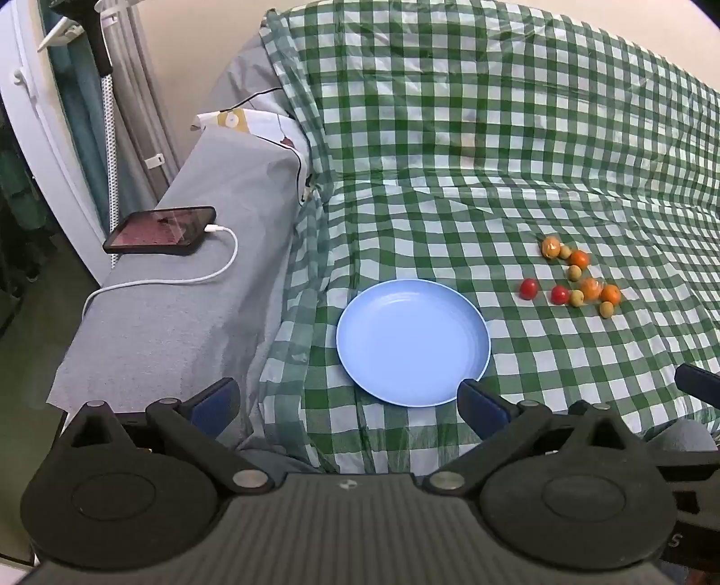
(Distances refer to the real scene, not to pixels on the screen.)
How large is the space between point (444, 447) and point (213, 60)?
1041 millimetres

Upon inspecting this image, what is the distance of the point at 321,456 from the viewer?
0.360 metres

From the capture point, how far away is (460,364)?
432mm

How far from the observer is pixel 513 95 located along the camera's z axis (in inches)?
22.97

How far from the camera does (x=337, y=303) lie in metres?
0.489

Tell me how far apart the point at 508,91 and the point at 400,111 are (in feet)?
0.845

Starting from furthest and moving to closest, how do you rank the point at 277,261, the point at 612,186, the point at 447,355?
the point at 612,186 > the point at 277,261 > the point at 447,355

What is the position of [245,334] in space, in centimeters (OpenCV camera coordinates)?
(-12.2, 3.9, 37.4)

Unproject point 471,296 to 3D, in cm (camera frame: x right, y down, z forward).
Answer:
(19.1, -0.6, 51.1)

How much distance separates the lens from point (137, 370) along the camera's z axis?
28.0 centimetres

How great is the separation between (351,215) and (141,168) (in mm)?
609

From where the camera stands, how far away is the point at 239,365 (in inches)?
13.87

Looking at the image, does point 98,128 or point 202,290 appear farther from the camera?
point 98,128

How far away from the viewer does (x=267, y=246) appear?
0.456m

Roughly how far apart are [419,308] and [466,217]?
25.2cm

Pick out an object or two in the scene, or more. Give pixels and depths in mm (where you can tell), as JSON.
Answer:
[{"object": "blue plate", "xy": [413, 342], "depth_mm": 460}, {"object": "green checked cloth", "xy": [495, 158], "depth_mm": 693}, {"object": "white cable", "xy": [180, 280]}, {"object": "phone", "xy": [160, 231], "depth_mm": 387}, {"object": "grey cover", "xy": [180, 324], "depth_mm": 320}]

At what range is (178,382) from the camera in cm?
28.8

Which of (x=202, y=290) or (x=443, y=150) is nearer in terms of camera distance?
(x=202, y=290)
